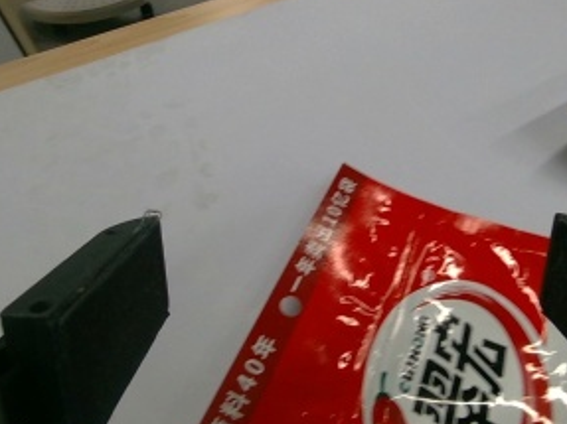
What margin of depth does the surface at (204, 225) have over the surface at (441, 379) in cm? Format: JSON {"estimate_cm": 6.4}
How much distance separates the camera from the surface at (504, 371) in cm? Format: JSON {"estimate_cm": 14.9}
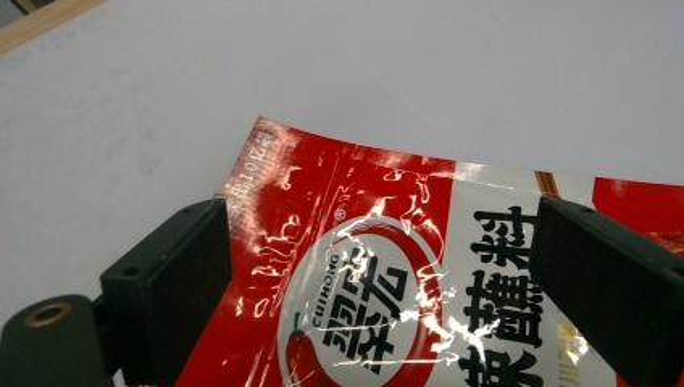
What margin of depth does the packet near (363, 266) have over the surface at (218, 244) in cm? Format: JSON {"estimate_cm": 6.3}
How much distance separates the camera from the surface at (149, 344) in cm? Format: JSON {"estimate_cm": 6.3}
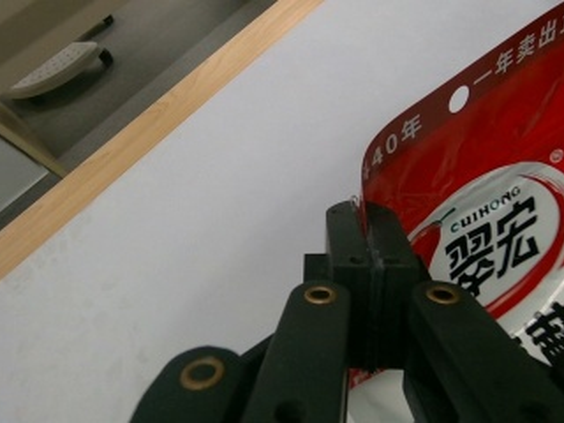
What margin of depth does the surface at (436, 30) have over the surface at (423, 341) in cm? Format: JSON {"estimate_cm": 28.0}
How much distance separates the camera from the surface at (71, 289) in cm? Format: JSON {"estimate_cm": 32.1}
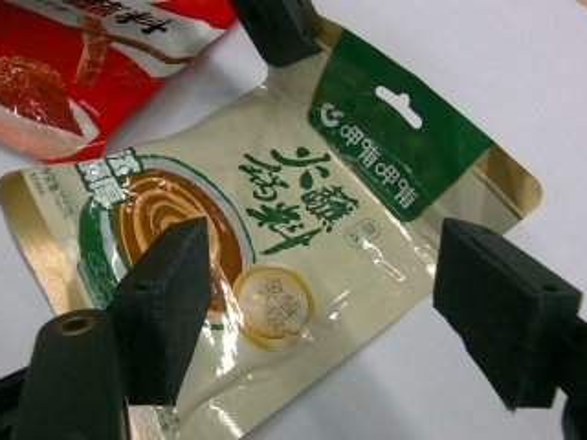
What margin of depth does the pouch near (268, 211) have over the surface at (490, 308) in cm? Format: JSON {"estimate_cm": 7.6}
How much distance separates the camera from the surface at (239, 186) in cm? Format: JSON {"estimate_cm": 15.5}
